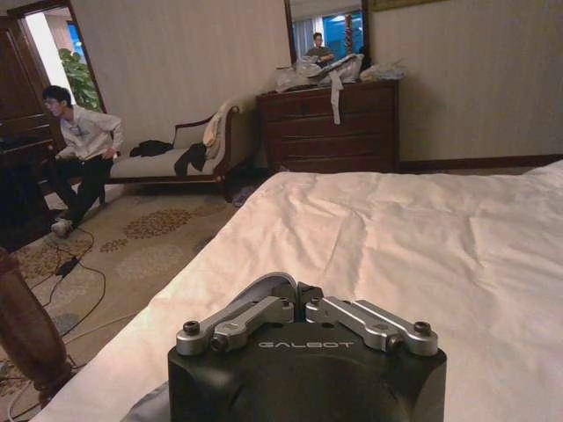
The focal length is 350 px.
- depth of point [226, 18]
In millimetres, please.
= 3219
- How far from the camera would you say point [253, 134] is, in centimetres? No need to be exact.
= 325
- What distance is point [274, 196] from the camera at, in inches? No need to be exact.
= 55
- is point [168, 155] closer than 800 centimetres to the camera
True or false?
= true
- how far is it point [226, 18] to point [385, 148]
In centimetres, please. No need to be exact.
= 193
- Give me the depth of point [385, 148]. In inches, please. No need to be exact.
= 111
